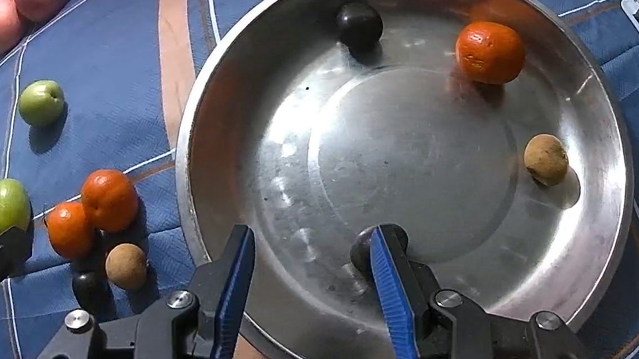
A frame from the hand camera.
### In the picture, if the dark fruit at <360, 23> slid a little to the left, would the sideways gap between the dark fruit at <360, 23> and the tangerine at <108, 195> widen?
No

### Seen from the camera, in which direction would pushing the tangerine at <108, 195> sideways never bring it nearer to the dark fruit at <360, 23>: right or left?
Left

